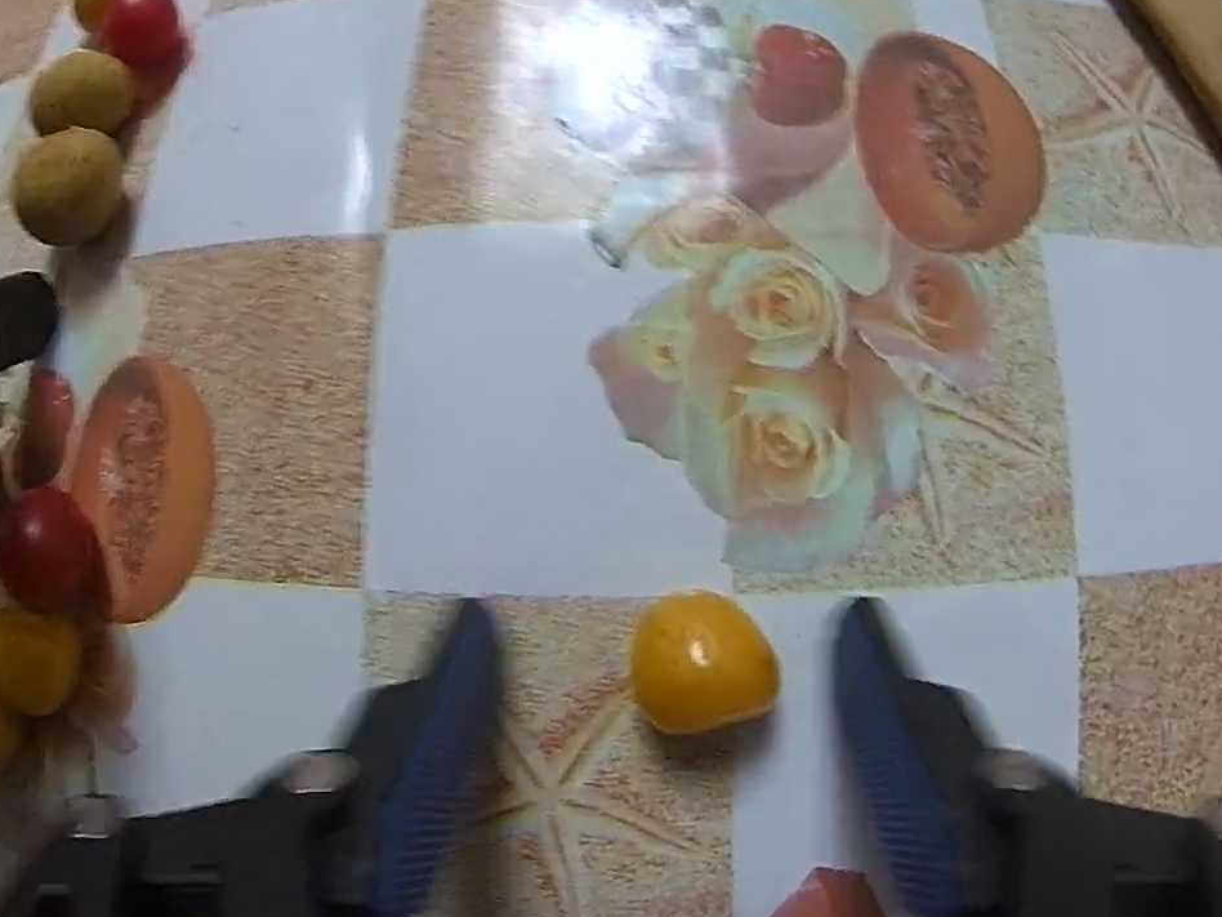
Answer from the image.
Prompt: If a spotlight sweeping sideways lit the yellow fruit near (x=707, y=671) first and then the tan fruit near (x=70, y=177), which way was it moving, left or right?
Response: left

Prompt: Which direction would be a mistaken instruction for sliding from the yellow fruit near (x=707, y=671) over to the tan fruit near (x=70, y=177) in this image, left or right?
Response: right

